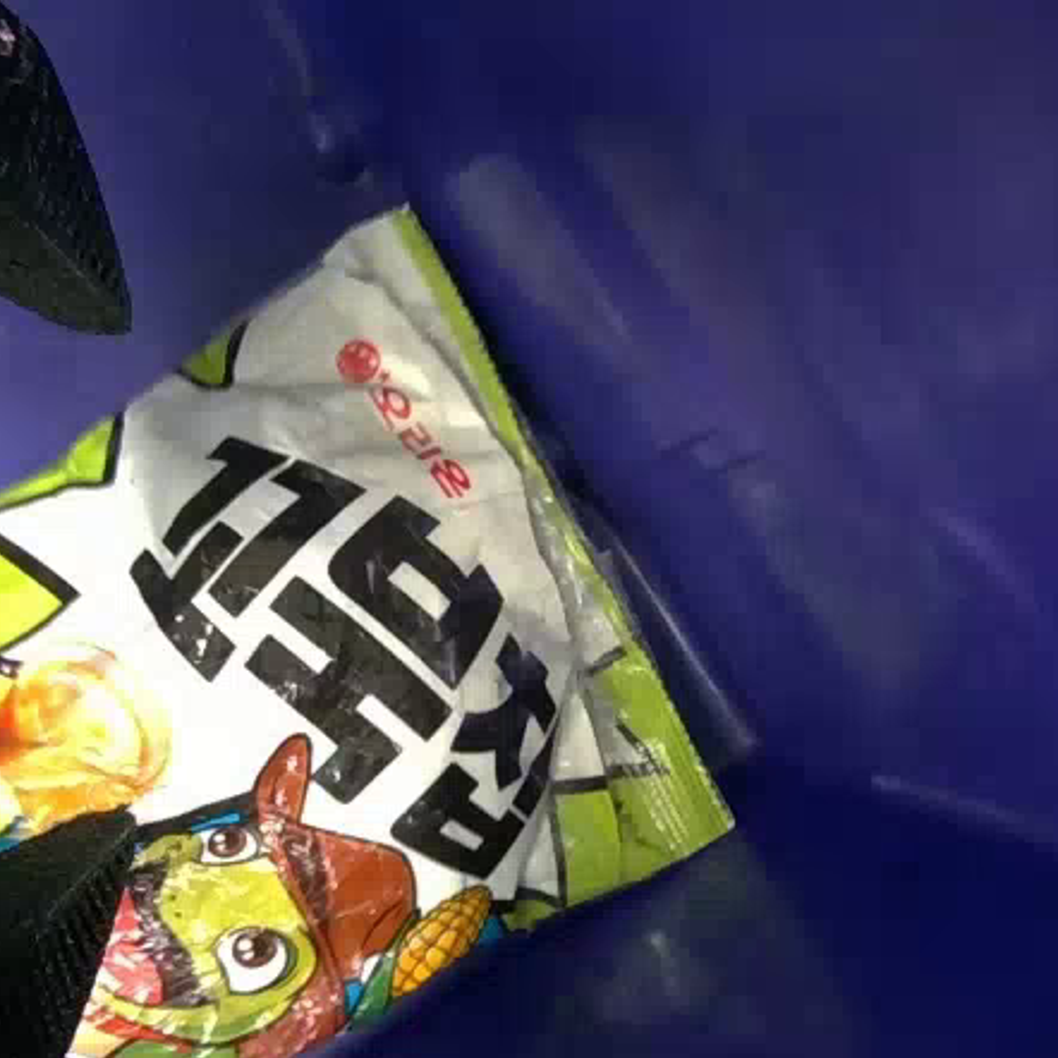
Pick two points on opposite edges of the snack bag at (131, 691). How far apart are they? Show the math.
Physical size ≈ 13.8 cm
Opposite edges: (11, 490), (335, 1033)
Size in pixels = √((335 - 11)² + (1033 - 490)²) = 632 px
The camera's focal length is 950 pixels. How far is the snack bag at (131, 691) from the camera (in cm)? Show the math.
Depth = focal length × physical size / size in pixels = 950 × 13.8 / 632 = 20.7 cm
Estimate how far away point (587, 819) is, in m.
0.223
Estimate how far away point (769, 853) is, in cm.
21.4
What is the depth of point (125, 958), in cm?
17.8
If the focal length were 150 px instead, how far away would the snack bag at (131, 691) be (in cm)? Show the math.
Depth = focal length × physical size / size in pixels = 150 × 13.8 / 632 = 3.3 cm
